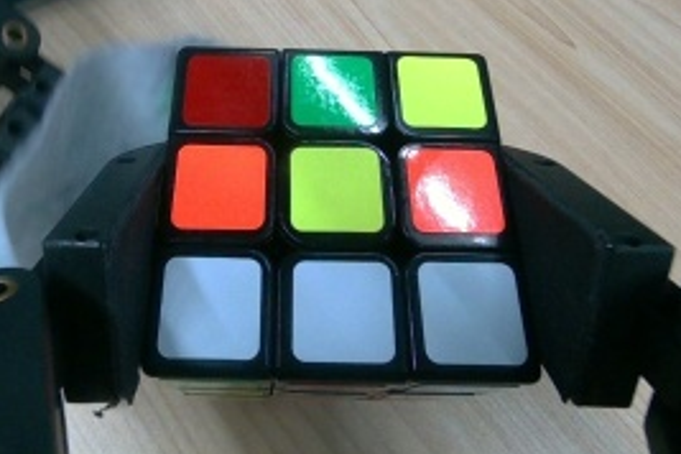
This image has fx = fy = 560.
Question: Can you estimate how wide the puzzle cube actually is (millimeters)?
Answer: 49 mm.

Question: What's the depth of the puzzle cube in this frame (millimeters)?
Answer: 76 mm.

